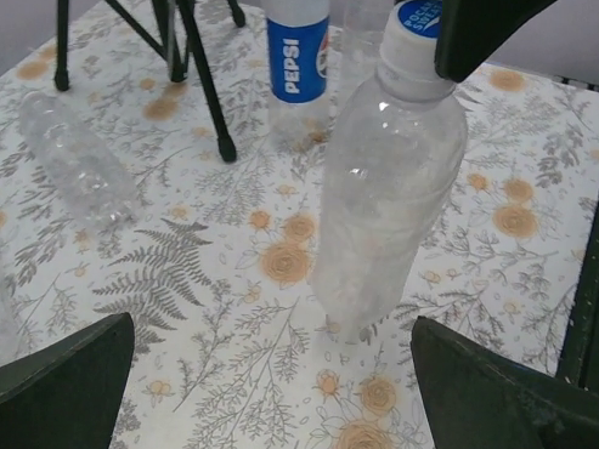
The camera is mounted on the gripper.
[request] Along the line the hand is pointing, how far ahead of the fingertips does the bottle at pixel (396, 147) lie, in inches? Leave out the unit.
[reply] 3.3
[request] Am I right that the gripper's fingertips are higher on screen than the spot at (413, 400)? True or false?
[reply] True
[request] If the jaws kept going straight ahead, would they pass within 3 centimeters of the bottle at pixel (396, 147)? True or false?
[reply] False
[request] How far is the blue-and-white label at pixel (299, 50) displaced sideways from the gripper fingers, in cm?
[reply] right by 1.8
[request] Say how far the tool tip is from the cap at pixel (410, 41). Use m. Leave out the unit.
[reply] 0.111
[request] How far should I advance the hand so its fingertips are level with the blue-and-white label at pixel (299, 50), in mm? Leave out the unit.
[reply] 324
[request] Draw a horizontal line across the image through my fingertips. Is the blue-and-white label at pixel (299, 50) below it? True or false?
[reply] False
